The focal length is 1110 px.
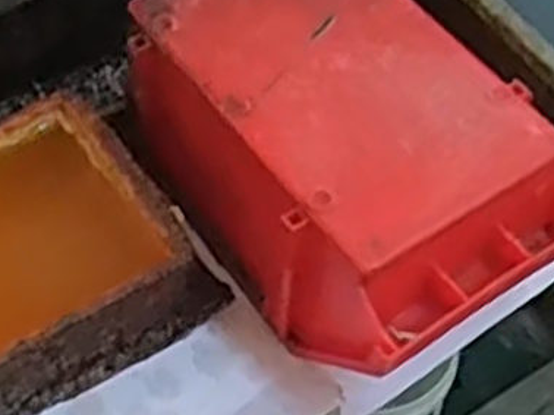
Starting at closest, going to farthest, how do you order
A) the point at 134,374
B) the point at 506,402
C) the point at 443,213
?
the point at 443,213
the point at 134,374
the point at 506,402

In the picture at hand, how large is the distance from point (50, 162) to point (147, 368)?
122mm

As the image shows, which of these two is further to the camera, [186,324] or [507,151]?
[186,324]

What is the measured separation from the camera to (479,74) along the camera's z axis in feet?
1.89

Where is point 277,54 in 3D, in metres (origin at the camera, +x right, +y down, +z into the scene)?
(0.000, -0.080, 0.579)

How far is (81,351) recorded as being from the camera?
56.6 centimetres

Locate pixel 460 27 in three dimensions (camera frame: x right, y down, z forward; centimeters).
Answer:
(11.8, -11.5, 71.3)

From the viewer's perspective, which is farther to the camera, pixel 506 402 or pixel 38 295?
pixel 506 402

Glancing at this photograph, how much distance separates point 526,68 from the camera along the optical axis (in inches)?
26.36

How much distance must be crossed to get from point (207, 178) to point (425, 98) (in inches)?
4.95

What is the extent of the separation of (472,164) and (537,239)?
0.07 meters

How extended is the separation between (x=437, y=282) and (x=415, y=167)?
0.185 feet

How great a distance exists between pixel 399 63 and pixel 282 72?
6.1 centimetres

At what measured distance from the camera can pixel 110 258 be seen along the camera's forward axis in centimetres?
59.4

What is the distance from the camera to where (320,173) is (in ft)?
1.76

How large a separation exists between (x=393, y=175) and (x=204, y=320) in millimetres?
143

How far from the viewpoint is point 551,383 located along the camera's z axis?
1.29 m

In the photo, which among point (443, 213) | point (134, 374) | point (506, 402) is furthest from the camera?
point (506, 402)

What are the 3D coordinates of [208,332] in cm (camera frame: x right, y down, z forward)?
(-3.7, 6.8, 60.9)

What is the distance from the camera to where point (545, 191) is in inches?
22.39

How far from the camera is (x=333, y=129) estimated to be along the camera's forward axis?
0.55 m

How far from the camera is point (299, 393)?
23.04 inches
